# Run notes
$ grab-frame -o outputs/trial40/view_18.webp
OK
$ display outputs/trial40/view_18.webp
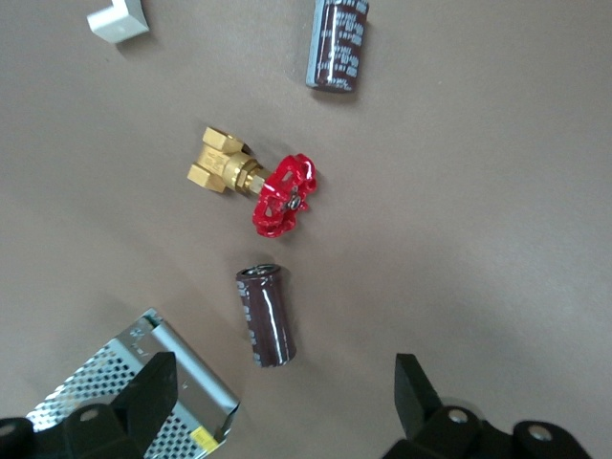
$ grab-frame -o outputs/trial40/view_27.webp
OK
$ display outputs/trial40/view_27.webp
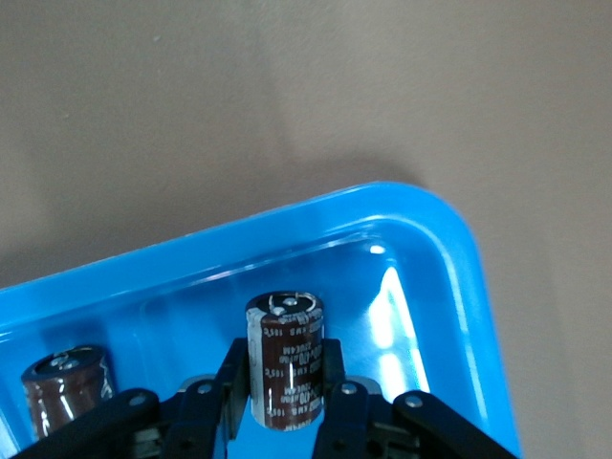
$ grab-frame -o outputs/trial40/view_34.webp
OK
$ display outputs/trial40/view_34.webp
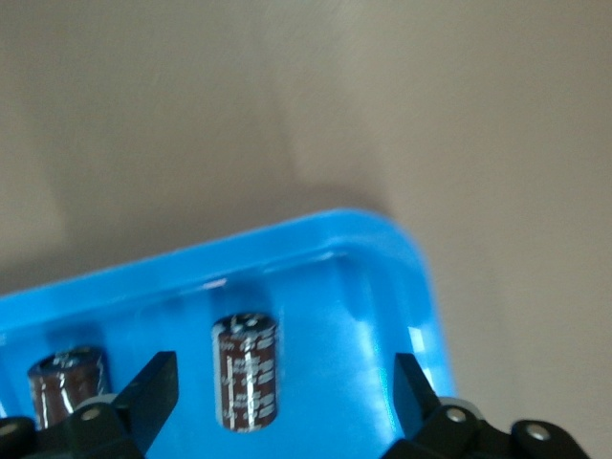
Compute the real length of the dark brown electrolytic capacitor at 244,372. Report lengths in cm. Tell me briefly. Physically, the dark brown electrolytic capacitor at 244,372 is about 5.3 cm in length.
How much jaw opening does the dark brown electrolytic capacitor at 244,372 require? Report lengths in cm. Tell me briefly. The dark brown electrolytic capacitor at 244,372 has a width of 2.7 cm.
